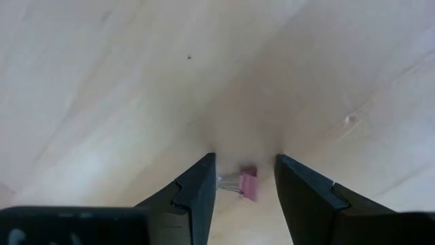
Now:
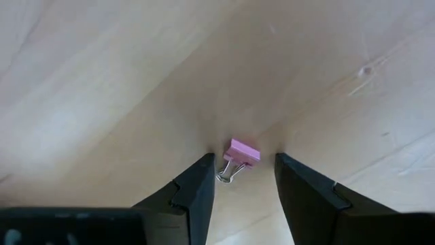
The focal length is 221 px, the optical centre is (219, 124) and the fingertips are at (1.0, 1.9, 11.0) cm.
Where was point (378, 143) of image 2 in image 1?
[375, 179]
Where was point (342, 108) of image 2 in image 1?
[336, 151]
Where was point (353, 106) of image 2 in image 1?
[345, 148]
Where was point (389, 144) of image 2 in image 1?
[386, 179]
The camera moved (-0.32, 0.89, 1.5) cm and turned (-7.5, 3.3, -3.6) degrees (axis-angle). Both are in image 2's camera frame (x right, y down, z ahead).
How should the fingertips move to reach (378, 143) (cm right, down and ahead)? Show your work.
In image 1: (375, 179)
Lens distortion: small
With the camera's turn undone = (375, 179) rotated by (7.5, -3.3, 3.6) degrees = (350, 156)
Disparity in x = 350 - 378 = -28 px
Pixels from centre = 350 - 219 = 131 px
Depth = (focal length · move right - pixels from centre · move ahead) / disparity = (221 · (-0.32) - 131 · 1.5) / (-28) = (-70.72 - 196.5) / (-28) = -267.22 / (-28) = 9.5 cm
Right of the camera = (x - centre x) · depth / focal length = (378 - 219) · 9.5 / 221 = 6.8 cm
Down from the camera = (y - centre y) · depth / focal length = (143 - 124) · 9.5 / 221 = 0.8 cm
From the fingertips = (right, down, depth) - fingertips = (6.8, 0.8, 9.5) - (1.0, 1.9, 11.0) = (5.8, -1.1, -1.5) cm
If I closed now, would that point be between the fingertips? no
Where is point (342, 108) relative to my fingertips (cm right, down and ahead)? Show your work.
In image 1: (336, 151)
Lens distortion: small
With the camera's turn undone = (336, 151) rotated by (7.5, -3.3, 3.6) degrees = (318, 128)
Disparity in x = 318 - 342 = -24 px
Pixels from centre = 318 - 219 = 99 px
Depth = (focal length · move right - pixels from centre · move ahead) / disparity = (221 · (-0.32) - 99 · 1.5) / (-24) = (-70.72 - 148.5) / (-24) = -219.22 / (-24) = 9.1 cm
Right of the camera = (x - centre x) · depth / focal length = (342 - 219) · 9.1 / 221 = 5.1 cm
Down from the camera = (y - centre y) · depth / focal length = (108 - 124) · 9.1 / 221 = -0.7 cm
From the fingertips = (right, down, depth) - fingertips = (5.1, -0.7, 9.1) - (1.0, 1.9, 11.0) = (4.1, -2.6, -1.9) cm
If I closed now, would that point be between the fingertips? no
